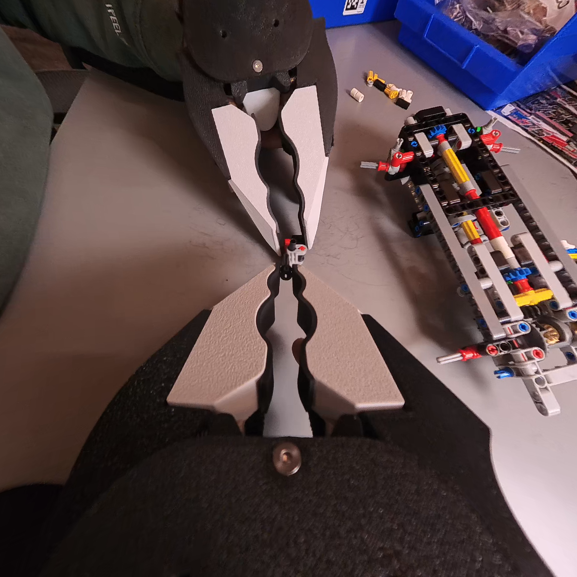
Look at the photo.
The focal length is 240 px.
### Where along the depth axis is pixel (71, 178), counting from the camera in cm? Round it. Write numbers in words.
twenty centimetres

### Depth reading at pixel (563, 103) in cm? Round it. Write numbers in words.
thirty-six centimetres

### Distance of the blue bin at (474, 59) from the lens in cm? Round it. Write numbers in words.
thirty centimetres

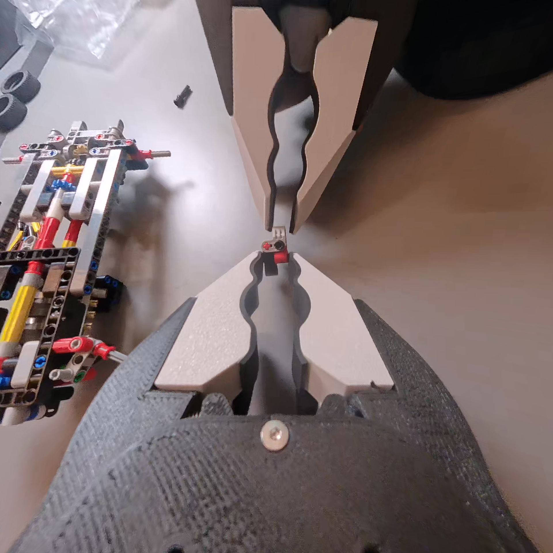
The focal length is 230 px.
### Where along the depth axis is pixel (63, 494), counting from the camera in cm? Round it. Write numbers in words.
four centimetres

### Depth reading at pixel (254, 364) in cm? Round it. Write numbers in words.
eight centimetres

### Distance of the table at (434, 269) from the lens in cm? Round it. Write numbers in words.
fourteen centimetres

